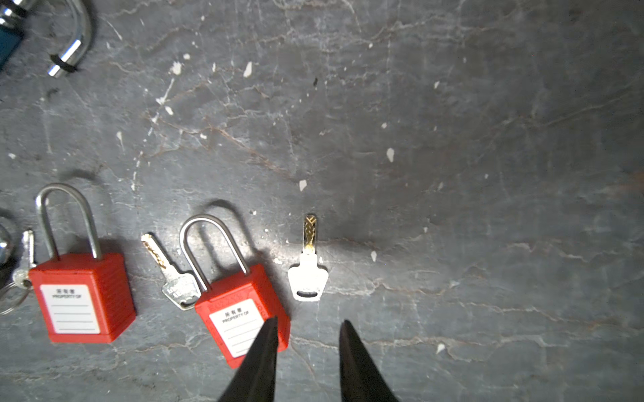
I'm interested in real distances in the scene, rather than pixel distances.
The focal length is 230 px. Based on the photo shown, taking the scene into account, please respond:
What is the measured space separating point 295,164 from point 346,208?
37mm

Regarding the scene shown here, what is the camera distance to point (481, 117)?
0.118 metres

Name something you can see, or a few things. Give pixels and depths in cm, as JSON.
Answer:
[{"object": "loose key", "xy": [307, 275], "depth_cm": 14.1}, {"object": "red padlock", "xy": [230, 313], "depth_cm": 12.6}]

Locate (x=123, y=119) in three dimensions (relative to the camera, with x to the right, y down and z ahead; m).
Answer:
(-0.100, -0.041, 0.123)

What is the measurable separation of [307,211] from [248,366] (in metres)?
0.079

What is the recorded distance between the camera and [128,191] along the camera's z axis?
13.2cm

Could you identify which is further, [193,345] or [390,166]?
[193,345]

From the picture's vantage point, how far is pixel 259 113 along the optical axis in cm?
12.0

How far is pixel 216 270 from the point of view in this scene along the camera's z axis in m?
0.143

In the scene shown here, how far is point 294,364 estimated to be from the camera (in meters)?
0.158

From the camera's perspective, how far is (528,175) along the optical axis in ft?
0.407

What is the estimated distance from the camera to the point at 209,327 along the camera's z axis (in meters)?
0.129

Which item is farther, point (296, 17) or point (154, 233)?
point (154, 233)

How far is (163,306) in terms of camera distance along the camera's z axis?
15.0cm

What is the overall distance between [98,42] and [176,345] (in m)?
0.175

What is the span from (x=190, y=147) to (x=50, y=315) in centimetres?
12.2

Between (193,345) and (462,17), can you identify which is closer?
(462,17)

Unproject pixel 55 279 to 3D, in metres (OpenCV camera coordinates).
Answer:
(-0.138, 0.040, 0.124)
